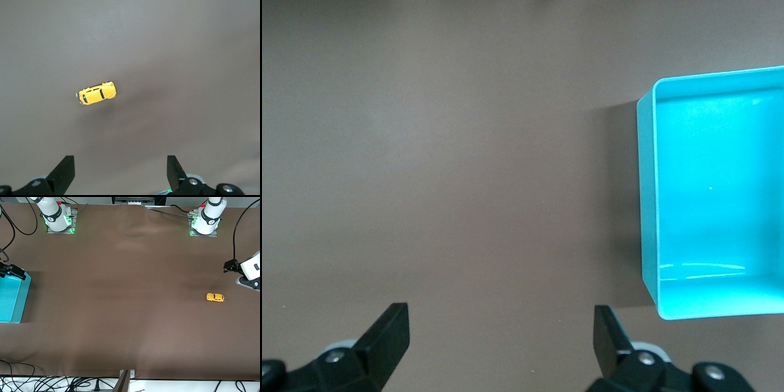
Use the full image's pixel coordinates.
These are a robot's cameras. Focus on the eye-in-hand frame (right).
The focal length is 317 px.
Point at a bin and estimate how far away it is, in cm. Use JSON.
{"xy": [647, 204], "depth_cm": 46.8}
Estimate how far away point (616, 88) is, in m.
0.48
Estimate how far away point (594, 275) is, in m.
0.53
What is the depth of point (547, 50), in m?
0.48
